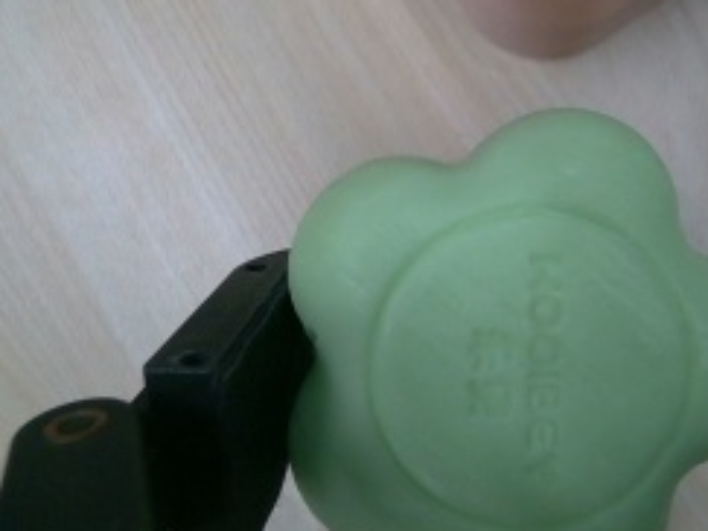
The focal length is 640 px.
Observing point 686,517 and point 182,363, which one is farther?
point 686,517

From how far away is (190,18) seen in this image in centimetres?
15.4

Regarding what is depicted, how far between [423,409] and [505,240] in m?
0.020

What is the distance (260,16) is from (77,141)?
0.170ft

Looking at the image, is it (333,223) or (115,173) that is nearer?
(333,223)

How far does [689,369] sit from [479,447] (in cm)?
2.5

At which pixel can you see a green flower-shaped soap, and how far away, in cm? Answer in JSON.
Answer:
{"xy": [531, 351], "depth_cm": 6.6}

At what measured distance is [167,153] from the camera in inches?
6.11

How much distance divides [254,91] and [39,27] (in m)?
0.053

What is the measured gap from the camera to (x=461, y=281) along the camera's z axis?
0.066m

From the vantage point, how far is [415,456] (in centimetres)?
7.0

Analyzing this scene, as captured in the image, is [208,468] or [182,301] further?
[182,301]

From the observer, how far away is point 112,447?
64mm

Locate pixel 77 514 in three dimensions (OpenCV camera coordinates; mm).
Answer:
(-22, 20, 56)

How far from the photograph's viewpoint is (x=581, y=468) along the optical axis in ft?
0.218

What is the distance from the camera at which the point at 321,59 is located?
0.149 m

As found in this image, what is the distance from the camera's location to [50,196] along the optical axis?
159 millimetres

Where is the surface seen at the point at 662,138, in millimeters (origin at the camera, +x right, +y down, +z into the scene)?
(72, -30, 138)
